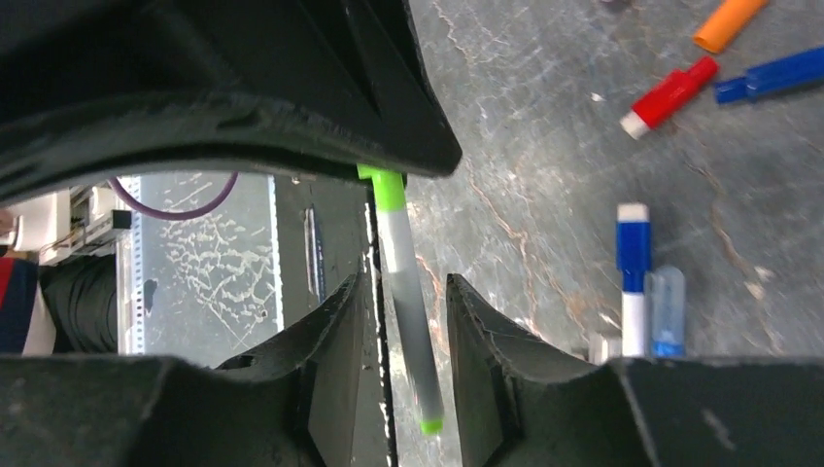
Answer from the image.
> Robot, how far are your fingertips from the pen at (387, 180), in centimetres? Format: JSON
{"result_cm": 4.1}
